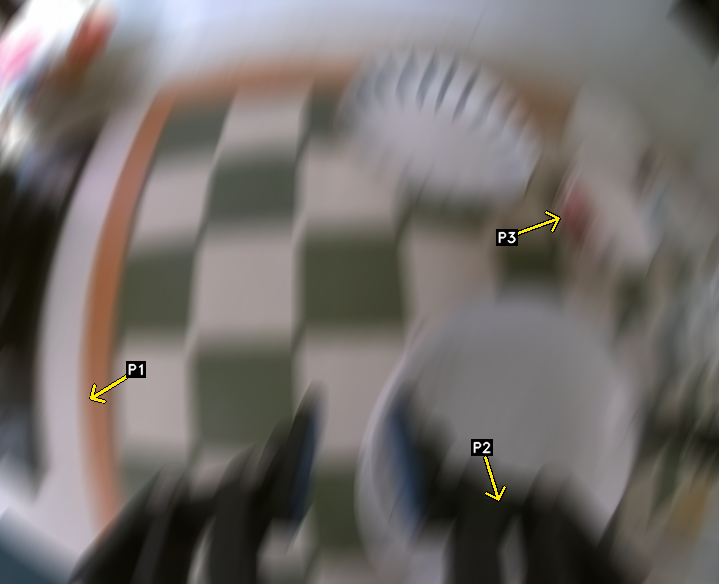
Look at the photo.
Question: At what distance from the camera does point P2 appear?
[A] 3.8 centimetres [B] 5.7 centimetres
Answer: B

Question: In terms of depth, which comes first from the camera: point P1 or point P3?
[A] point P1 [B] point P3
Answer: A

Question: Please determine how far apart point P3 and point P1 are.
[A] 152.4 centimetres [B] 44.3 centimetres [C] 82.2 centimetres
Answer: B

